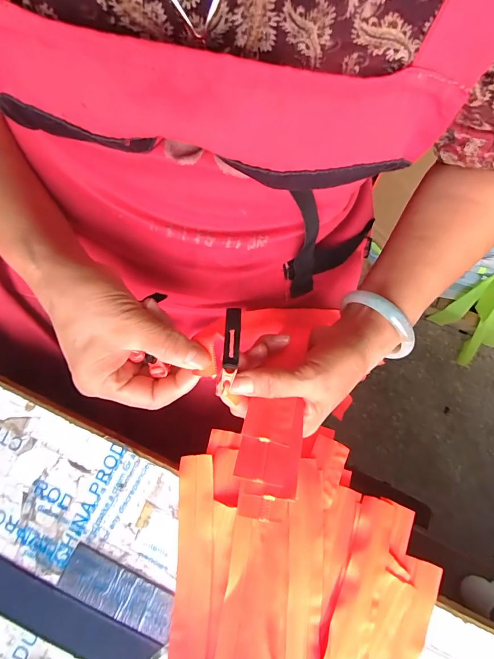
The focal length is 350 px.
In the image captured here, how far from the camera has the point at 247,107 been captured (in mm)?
164

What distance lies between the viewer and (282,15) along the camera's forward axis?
0.525ft

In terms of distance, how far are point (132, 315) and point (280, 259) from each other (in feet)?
0.497

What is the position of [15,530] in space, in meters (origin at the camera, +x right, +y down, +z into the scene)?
(-0.210, 0.182, 0.313)

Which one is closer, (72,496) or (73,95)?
(73,95)

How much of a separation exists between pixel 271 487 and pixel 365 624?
7.10 inches

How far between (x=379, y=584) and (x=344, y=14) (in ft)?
1.284

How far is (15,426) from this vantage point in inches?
13.00

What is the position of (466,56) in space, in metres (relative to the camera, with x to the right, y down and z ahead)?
(0.104, -0.130, 0.164)

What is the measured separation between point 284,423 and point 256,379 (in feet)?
0.114

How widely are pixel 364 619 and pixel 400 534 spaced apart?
0.073 meters

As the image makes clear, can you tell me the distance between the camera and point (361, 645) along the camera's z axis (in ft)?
0.920

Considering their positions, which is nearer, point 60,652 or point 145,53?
point 145,53

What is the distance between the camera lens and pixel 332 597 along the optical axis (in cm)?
28.7

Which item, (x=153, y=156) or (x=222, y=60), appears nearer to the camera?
(x=222, y=60)

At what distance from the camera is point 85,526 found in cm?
31.3

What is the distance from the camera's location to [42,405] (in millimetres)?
334

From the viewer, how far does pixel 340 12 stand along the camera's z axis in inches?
6.14

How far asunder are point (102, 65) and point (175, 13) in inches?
1.66

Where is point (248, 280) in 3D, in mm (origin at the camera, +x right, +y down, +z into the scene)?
(1, -45, 320)

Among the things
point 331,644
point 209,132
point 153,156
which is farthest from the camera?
point 331,644

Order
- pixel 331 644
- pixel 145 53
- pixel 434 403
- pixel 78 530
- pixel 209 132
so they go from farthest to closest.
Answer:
pixel 434 403 → pixel 78 530 → pixel 331 644 → pixel 209 132 → pixel 145 53

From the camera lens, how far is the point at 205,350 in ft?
0.793
